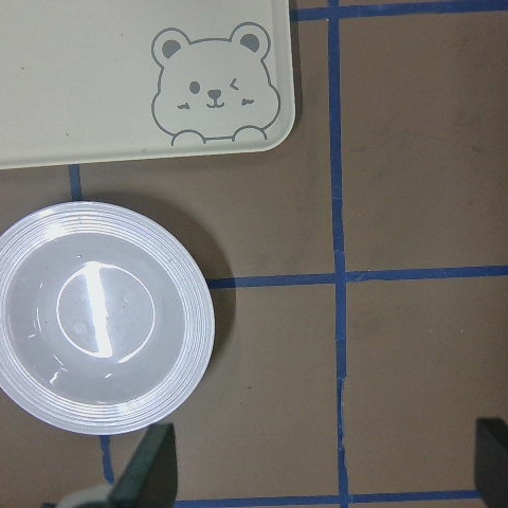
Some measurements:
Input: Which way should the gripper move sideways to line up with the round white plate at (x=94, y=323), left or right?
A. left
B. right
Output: A
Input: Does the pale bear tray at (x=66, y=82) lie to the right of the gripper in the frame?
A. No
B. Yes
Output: A
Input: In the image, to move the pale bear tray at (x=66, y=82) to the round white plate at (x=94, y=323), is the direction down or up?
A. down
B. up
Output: A
